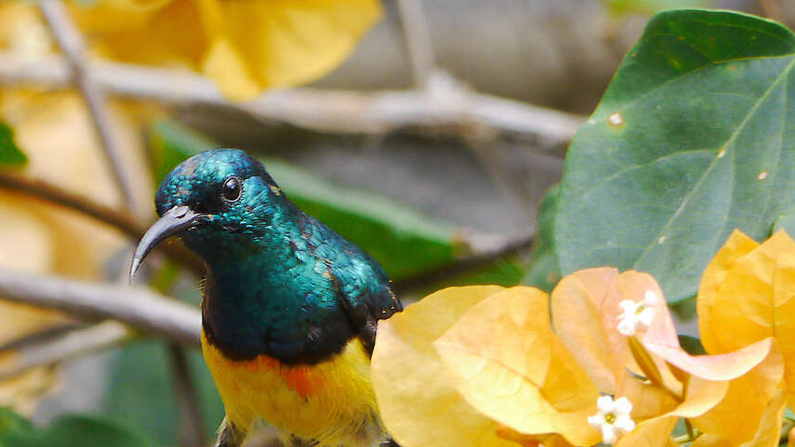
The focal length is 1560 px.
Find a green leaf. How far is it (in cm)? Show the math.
Pixel: (342, 211)
Endpoints: (152, 131), (457, 257)
Size in the image = sqrt((457 - 152)^2 + (257 - 131)^2) = 330 px
Physical size: about 8.3 cm
Depth = focal length * physical size / size in the image = 1560 * 8.3 / 330 = 39.2 cm
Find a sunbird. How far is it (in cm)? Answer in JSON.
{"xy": [274, 325], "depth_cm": 27.8}
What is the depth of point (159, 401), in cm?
47.2
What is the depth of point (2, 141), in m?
0.321
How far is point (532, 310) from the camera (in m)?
0.187
